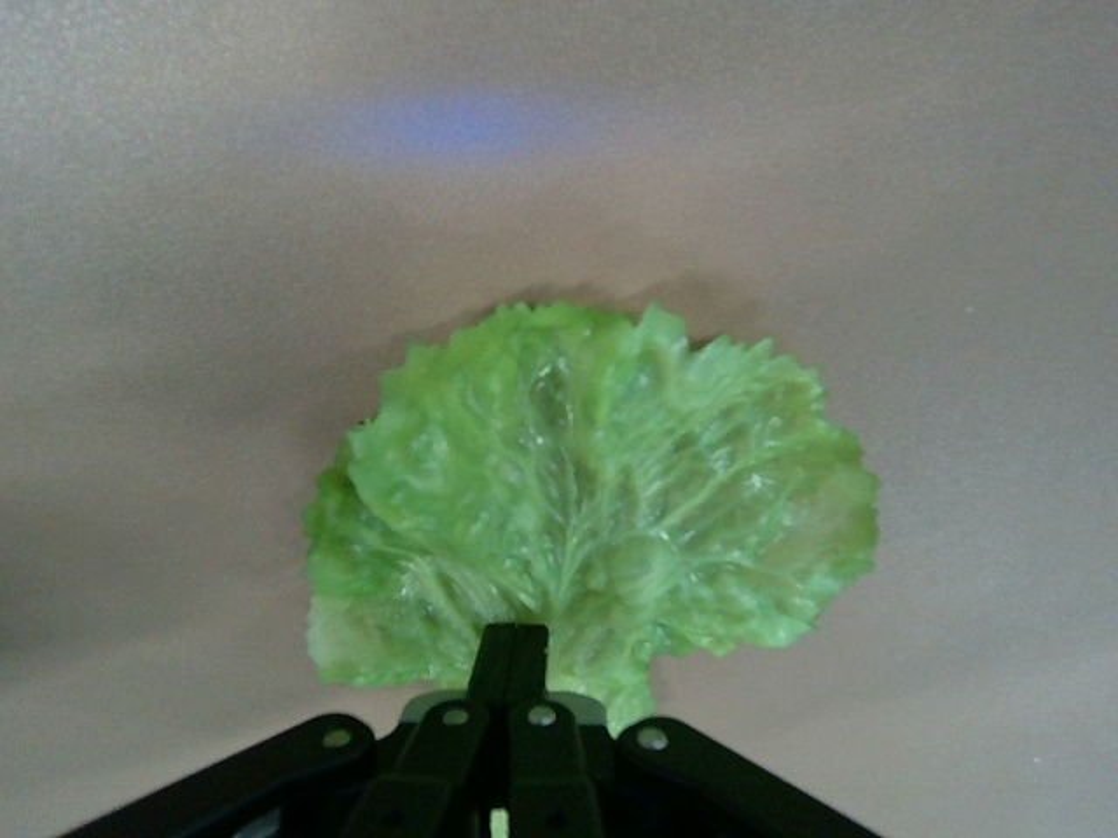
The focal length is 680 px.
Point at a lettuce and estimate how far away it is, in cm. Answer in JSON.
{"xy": [587, 475], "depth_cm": 13.2}
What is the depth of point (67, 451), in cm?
13.3
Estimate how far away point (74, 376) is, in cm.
12.5
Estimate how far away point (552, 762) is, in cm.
10.2
